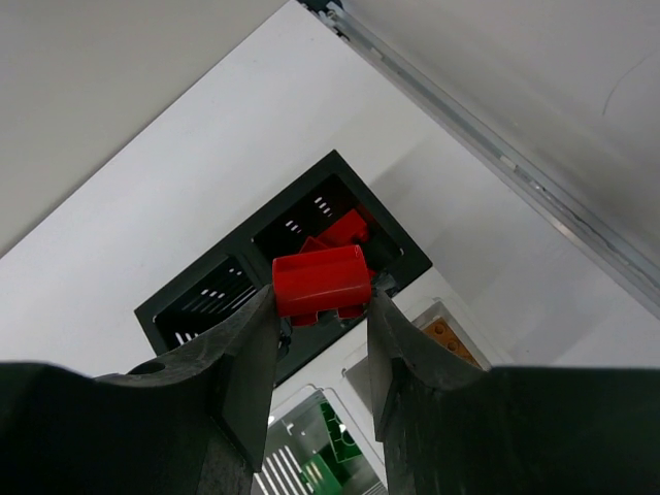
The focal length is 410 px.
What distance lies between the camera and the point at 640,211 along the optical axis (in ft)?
1.106

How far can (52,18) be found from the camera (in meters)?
0.359

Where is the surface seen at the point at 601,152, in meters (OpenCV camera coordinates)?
(0.210, -0.074, 0.321)

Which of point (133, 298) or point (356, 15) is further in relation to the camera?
point (356, 15)

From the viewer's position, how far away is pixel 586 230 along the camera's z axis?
382 mm

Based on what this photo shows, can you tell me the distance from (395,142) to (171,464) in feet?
1.303

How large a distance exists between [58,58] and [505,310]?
0.483m

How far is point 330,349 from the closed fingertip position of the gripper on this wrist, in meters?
0.118

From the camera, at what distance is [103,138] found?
1.581 ft

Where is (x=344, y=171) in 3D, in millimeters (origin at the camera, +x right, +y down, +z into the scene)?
(4, -51, 283)

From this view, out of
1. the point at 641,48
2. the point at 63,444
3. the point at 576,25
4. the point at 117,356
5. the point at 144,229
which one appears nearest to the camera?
the point at 63,444

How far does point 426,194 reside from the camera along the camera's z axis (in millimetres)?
401

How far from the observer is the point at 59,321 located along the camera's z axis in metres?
0.461

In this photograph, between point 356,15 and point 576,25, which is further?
point 356,15

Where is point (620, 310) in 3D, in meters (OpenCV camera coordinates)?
(0.238, 0.056, 0.338)

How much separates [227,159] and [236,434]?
1.364 feet

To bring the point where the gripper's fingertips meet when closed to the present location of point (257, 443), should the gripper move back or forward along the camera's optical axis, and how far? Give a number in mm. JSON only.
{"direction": "back", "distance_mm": 43}

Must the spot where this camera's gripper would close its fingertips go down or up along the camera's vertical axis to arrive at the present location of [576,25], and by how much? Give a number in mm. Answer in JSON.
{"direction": "up", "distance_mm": 157}

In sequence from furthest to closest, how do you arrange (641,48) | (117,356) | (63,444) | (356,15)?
(356,15), (117,356), (641,48), (63,444)

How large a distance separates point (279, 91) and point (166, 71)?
136 millimetres

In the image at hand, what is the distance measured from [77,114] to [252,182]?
20.4 cm

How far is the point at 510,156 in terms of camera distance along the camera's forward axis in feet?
1.418

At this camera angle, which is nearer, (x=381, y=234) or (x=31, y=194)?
(x=381, y=234)

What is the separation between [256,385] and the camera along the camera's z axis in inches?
4.14

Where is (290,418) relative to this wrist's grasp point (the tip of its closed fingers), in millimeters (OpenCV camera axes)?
(-26, 96, 117)

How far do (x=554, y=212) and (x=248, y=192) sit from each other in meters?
0.318

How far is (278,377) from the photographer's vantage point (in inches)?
10.23
